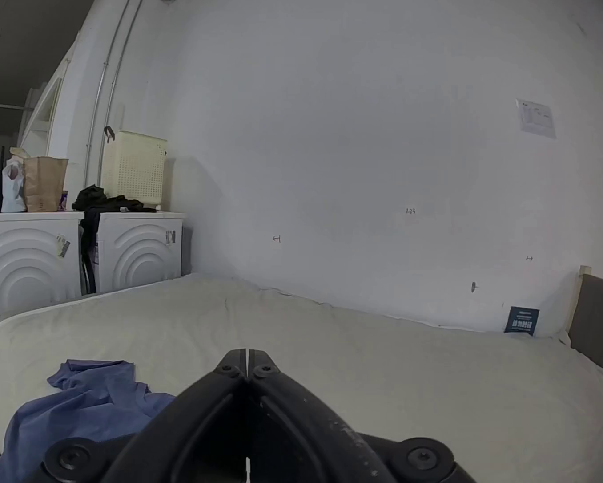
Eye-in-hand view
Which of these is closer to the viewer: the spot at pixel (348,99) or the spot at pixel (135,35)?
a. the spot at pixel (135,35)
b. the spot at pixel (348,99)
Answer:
b
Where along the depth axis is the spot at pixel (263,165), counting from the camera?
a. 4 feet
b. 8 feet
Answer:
a
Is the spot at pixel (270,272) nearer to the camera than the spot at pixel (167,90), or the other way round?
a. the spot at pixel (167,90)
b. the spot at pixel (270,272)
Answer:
b
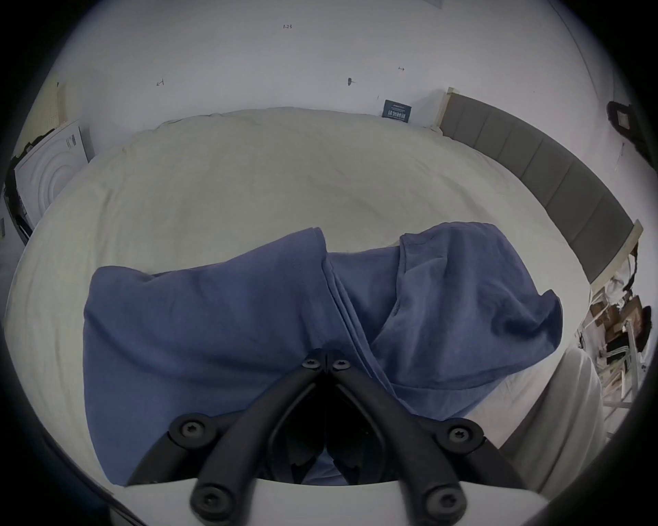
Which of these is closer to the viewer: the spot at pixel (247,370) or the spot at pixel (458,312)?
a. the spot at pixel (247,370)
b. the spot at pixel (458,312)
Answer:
a
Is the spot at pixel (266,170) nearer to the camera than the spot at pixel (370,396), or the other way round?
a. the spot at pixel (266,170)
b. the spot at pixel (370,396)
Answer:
b
